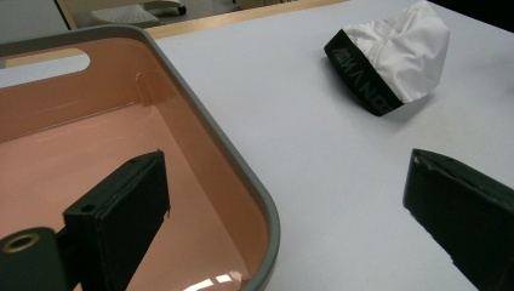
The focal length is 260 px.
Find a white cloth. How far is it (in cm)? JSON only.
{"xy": [401, 40], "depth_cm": 28.2}
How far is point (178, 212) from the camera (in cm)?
21.6
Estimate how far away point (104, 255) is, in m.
0.060
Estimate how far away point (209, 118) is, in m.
0.164
